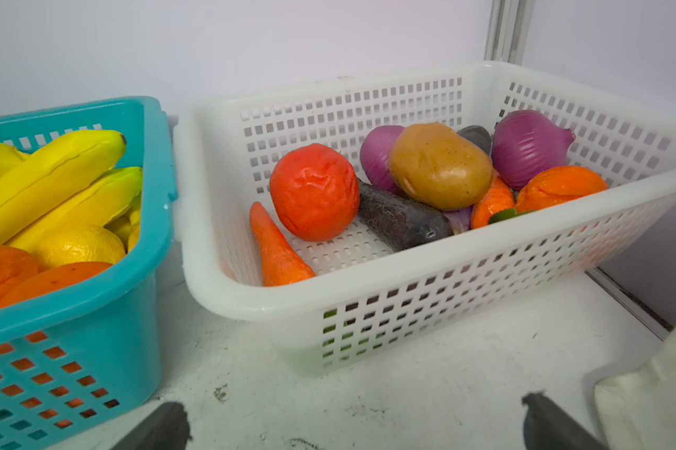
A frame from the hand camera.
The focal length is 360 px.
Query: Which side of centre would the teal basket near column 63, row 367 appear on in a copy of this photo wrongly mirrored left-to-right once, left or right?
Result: right
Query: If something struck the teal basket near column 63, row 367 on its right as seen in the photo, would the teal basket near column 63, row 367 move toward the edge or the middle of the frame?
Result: the edge
